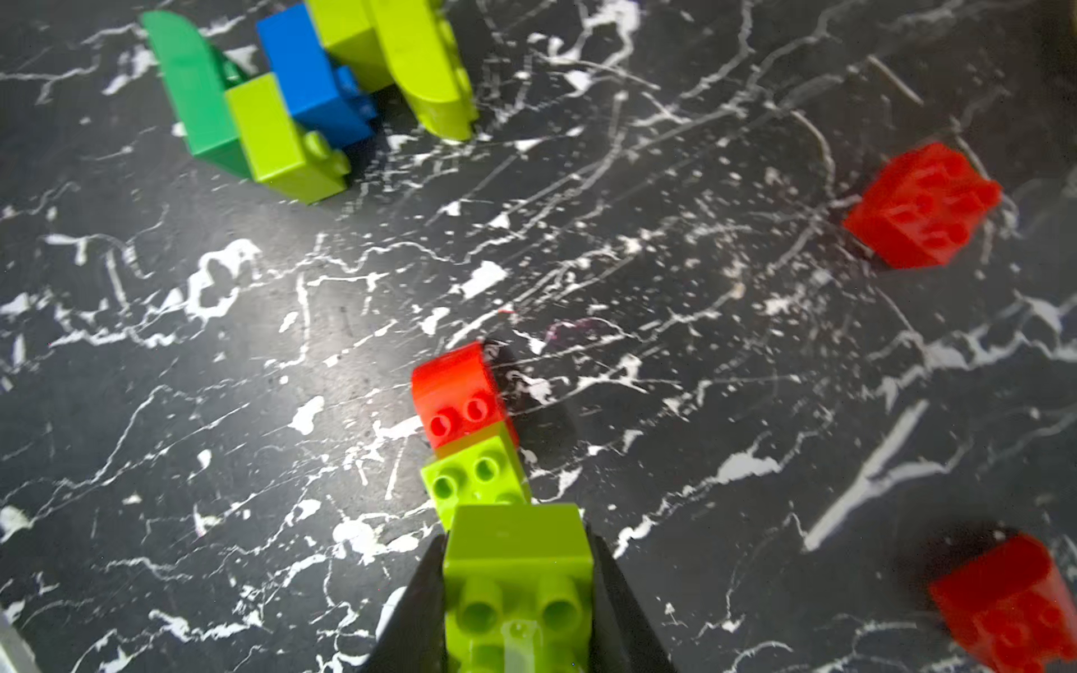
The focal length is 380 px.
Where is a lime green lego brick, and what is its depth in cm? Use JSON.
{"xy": [519, 559], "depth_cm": 7.7}
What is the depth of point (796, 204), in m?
0.163
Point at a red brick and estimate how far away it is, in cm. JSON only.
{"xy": [459, 396], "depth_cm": 15.2}
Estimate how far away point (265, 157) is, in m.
0.134
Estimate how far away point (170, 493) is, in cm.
18.1
